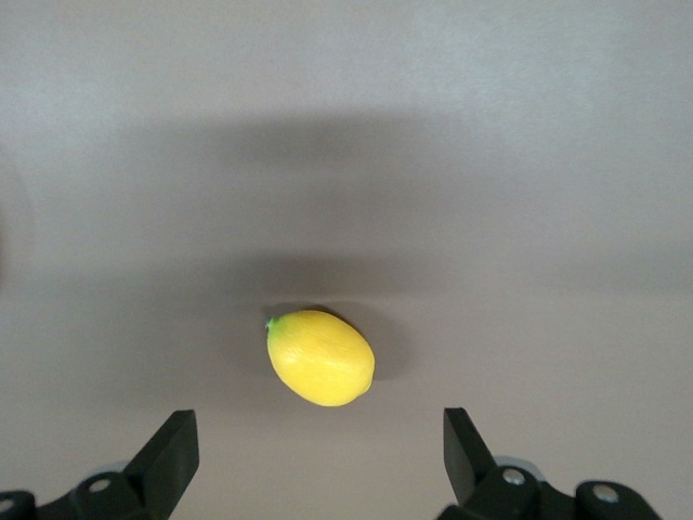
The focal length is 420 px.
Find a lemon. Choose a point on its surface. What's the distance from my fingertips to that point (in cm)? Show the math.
Where the fingertips would meet: pixel (321, 414), depth ≈ 16.4 cm
Lemon: pixel (321, 358), depth ≈ 28.5 cm
Forward = object depth − fingertip depth = 28.5 − 16.4 = 12.1 cm
Right of the fingertips ≈ -0.8 cm
Down from the fingertips ≈ 0.6 cm
Total distance = √(forward² + right² + down²) = √(12.1² + (-0.8)² + 0.6²) = 12.1 cm
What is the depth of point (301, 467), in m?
0.382
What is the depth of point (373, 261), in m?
0.309
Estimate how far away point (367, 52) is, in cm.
26.2
